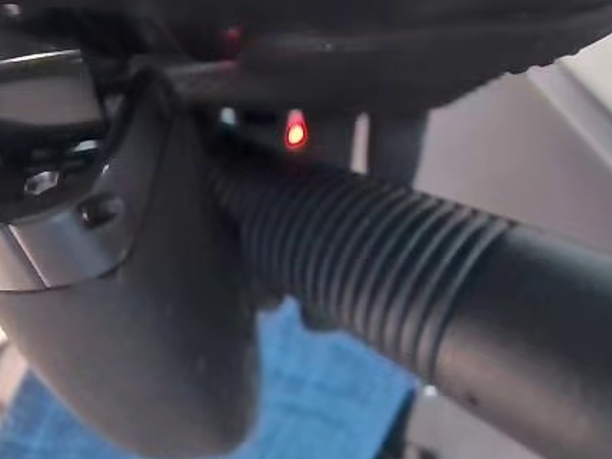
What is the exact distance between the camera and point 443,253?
74 millimetres

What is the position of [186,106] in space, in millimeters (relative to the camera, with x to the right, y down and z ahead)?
(-24, -24, 85)

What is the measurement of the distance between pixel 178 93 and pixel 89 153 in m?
0.022

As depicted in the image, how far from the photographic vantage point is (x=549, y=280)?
6.8cm

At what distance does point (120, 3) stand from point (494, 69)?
0.059 metres

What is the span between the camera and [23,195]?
0.069 meters

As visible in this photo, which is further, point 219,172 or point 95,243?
point 219,172

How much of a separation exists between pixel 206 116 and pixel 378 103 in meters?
0.039

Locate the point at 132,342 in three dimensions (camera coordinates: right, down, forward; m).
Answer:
(-0.035, 0.023, 0.083)

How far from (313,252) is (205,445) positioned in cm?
5.8

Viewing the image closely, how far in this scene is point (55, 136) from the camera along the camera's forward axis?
70 millimetres

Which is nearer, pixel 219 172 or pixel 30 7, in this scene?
pixel 30 7

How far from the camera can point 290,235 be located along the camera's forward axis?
0.089m

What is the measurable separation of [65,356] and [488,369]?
0.078m

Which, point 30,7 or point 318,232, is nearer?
point 30,7

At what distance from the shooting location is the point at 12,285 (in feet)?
0.237

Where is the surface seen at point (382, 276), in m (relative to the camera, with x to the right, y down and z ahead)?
(0.013, 0.008, 0.076)

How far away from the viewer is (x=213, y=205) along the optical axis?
9.5 cm

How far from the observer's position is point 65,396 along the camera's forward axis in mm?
91

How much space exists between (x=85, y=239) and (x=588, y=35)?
3.34 inches

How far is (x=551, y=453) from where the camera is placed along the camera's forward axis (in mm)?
65
